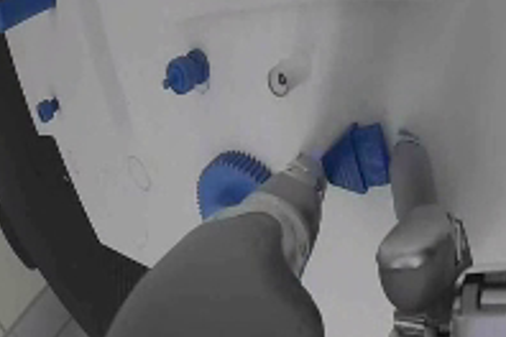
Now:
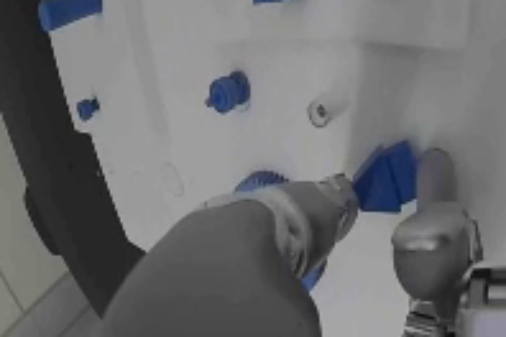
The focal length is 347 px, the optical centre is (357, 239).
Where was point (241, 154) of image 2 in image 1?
[204, 137]
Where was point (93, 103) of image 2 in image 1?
[52, 103]
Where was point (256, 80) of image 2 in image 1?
[214, 56]
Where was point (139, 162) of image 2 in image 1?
[103, 159]
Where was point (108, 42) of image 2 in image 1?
[65, 37]
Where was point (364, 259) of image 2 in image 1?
[337, 233]
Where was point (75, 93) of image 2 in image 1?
[34, 94]
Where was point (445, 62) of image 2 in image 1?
[410, 14]
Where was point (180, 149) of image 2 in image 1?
[143, 140]
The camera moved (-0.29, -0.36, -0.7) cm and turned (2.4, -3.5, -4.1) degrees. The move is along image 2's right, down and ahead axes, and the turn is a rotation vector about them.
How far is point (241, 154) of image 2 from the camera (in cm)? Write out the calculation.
Same point in image 1: (204, 137)
Lens distortion: too large to triangulate
Depth by eye: about 17.5 cm
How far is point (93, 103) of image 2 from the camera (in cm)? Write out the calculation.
Same point in image 1: (52, 103)
Lens distortion: too large to triangulate
Depth by eye: about 20.0 cm
